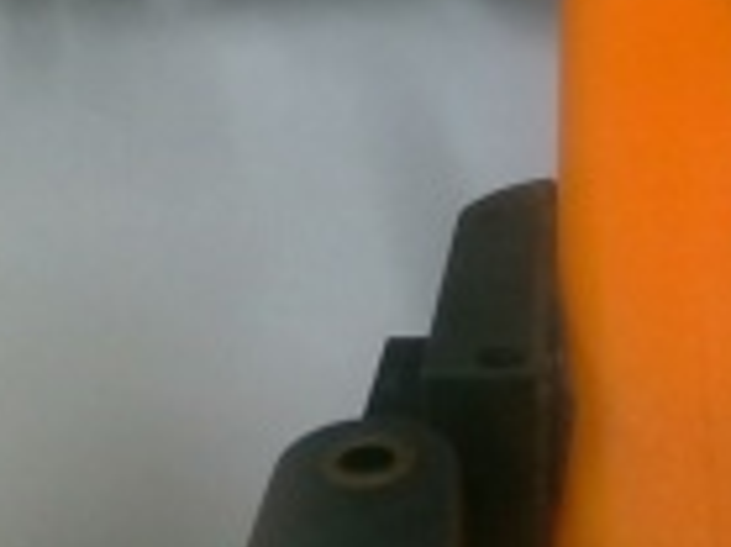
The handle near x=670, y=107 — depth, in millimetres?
96 mm
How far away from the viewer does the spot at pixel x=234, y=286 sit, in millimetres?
239 mm
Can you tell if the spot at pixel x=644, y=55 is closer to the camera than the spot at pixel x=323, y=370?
Yes
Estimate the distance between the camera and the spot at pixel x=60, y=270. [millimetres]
251 mm
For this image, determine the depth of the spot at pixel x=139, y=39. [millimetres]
317 mm
